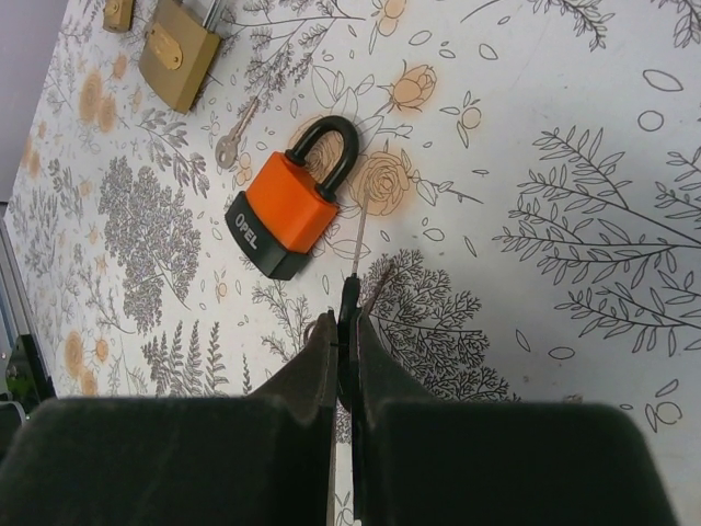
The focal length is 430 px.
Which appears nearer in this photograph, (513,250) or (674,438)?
(674,438)

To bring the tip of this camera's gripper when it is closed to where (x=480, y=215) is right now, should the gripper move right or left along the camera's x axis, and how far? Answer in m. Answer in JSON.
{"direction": "right", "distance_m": 0.047}

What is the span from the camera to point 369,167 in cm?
18.2

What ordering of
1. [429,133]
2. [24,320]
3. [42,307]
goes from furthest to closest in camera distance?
[24,320] > [42,307] > [429,133]

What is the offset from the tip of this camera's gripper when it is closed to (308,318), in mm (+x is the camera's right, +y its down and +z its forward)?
(-18, 4, 51)

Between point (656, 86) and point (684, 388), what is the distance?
0.278ft

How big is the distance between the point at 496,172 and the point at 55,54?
1.564ft

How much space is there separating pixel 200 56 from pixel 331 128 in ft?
0.370

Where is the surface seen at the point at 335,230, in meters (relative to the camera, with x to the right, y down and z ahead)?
(-0.007, -0.017, 0.192)

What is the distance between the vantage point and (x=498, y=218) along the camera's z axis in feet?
0.485

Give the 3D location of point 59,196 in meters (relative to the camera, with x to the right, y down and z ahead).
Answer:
(-0.274, -0.067, 0.400)

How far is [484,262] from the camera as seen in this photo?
0.150 meters

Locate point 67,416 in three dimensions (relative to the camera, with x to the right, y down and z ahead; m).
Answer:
(-0.022, 0.012, 0.033)

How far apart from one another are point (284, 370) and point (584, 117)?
0.118m

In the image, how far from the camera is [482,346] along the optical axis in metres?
0.150

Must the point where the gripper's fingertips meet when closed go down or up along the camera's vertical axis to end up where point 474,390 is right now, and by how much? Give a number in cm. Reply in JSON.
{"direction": "down", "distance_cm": 2.4}

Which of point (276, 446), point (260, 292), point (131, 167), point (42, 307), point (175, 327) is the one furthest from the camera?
point (42, 307)

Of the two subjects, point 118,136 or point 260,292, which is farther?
point 118,136

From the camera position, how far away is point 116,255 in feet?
1.061

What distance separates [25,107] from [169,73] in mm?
350

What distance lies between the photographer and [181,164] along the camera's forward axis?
0.272m

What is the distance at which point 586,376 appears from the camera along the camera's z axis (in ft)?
0.425

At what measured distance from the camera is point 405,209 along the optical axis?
0.559 feet

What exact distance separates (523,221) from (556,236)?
0.039 ft

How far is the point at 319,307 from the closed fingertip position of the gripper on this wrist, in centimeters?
4.9

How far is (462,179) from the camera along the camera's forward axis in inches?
6.15

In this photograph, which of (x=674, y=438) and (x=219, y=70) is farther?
(x=219, y=70)
